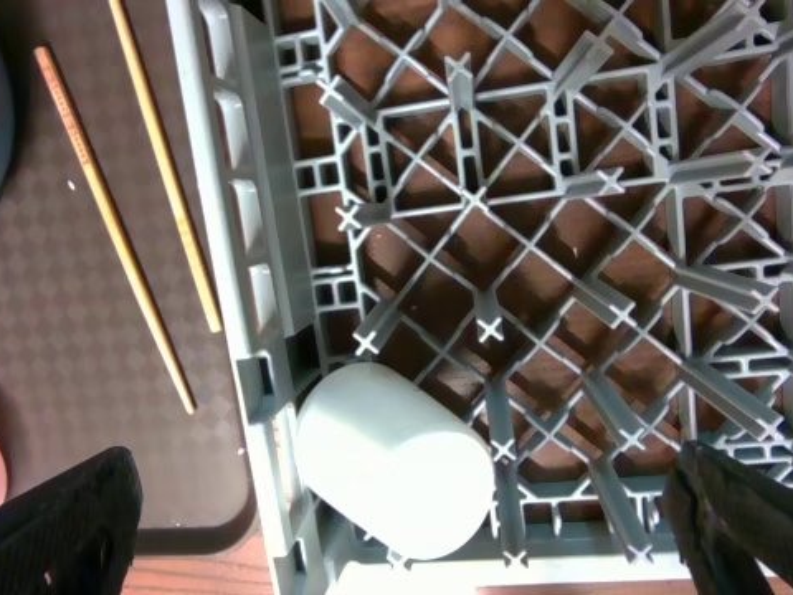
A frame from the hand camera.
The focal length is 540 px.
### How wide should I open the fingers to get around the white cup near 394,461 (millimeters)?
About 64 mm.

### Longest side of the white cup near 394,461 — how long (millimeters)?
Approximately 100 mm.

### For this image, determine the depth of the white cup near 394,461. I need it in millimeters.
213 mm, roughly.

